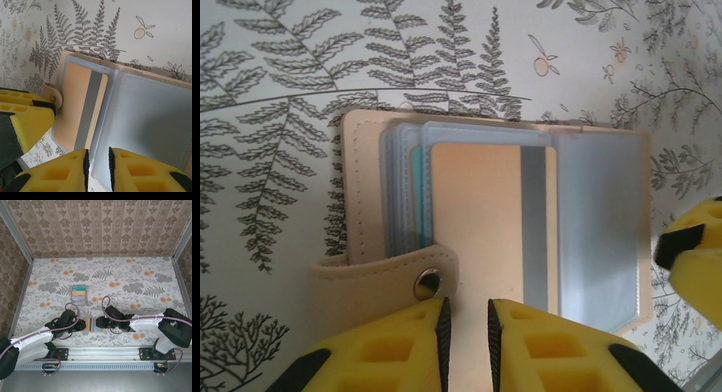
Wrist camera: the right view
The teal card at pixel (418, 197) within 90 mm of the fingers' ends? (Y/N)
Y
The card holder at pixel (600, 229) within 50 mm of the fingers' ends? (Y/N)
N
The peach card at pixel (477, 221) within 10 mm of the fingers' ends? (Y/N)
N
